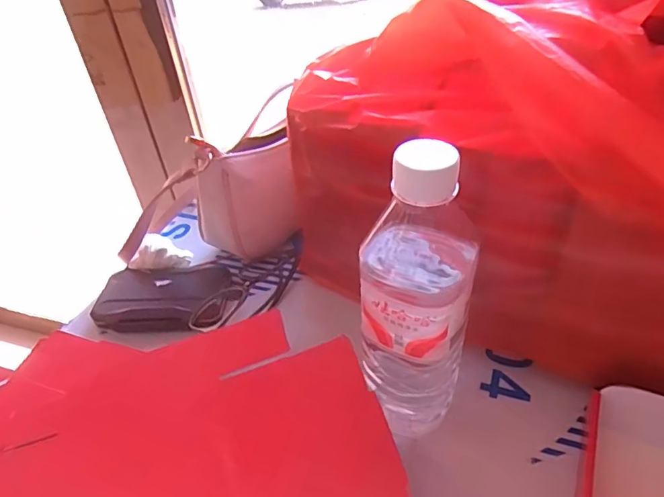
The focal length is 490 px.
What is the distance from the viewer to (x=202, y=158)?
18.18 inches

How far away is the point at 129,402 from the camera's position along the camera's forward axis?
380 mm

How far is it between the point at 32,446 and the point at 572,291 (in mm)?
406

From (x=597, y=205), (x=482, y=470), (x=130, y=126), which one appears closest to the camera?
(x=597, y=205)

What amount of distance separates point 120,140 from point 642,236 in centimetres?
81.7

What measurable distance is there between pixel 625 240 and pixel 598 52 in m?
0.115

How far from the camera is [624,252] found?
1.017 ft

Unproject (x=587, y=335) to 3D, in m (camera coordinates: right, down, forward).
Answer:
(0.187, 0.064, 0.362)

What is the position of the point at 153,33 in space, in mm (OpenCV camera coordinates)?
(-268, -323, 743)

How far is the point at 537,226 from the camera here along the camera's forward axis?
339 mm

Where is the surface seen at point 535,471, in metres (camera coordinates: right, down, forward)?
(0.141, 0.155, 0.343)

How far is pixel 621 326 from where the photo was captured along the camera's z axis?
1.112 ft

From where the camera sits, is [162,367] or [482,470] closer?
[482,470]

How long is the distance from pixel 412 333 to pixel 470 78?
0.237 m

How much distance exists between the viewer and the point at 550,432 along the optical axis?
1.196ft

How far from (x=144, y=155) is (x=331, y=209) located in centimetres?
55.3

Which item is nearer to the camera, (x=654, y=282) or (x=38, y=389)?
(x=654, y=282)

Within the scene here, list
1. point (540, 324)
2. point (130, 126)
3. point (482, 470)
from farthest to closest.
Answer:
1. point (130, 126)
2. point (540, 324)
3. point (482, 470)

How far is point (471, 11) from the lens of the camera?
33.0 centimetres

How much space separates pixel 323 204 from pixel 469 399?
20.3cm

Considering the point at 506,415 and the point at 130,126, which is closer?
the point at 506,415

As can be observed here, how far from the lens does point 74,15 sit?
74.3cm

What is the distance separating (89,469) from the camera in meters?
0.350
